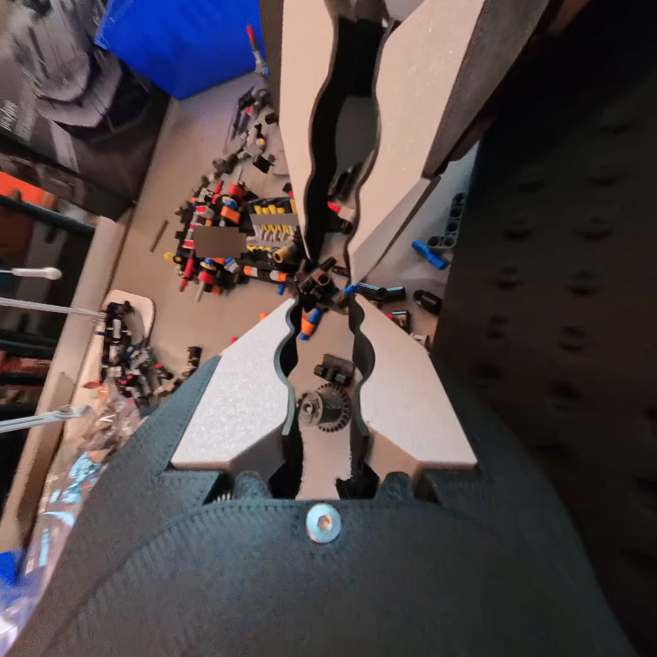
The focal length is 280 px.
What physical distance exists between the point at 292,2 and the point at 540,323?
0.14m

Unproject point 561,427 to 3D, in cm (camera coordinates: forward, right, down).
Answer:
(9.9, 8.2, 3.5)

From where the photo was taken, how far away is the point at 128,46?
343 millimetres

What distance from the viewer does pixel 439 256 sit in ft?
0.51

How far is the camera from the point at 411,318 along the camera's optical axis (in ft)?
0.52

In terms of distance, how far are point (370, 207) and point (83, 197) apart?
1.726 feet

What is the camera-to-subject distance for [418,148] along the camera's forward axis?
0.09 metres

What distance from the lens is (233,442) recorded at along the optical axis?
0.07 m

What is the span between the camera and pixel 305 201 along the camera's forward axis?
0.13 meters

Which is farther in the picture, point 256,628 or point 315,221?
point 315,221

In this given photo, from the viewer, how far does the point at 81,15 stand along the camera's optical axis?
1.196ft

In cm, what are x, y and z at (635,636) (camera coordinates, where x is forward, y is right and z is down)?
(8.1, 8.8, 8.8)

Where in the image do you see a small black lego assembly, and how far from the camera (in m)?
(317, 282), 0.148 m

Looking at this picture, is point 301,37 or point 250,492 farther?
point 301,37

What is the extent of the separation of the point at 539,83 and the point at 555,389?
13.5 cm

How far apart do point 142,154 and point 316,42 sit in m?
0.49

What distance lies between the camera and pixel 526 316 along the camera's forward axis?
0.11 metres

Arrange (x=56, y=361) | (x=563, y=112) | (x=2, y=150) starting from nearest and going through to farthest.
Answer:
(x=563, y=112) < (x=2, y=150) < (x=56, y=361)
